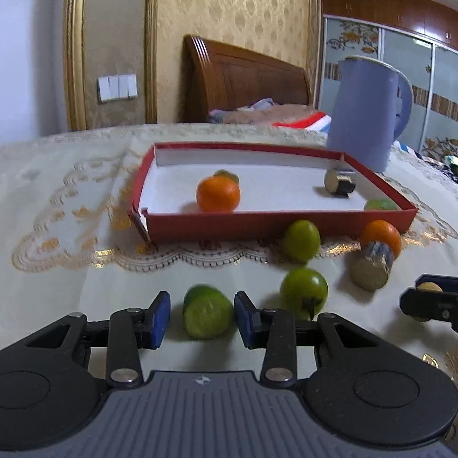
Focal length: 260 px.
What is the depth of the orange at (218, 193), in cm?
25.4
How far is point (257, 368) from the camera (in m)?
0.13
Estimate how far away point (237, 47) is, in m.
1.28
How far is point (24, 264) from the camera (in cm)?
19.2
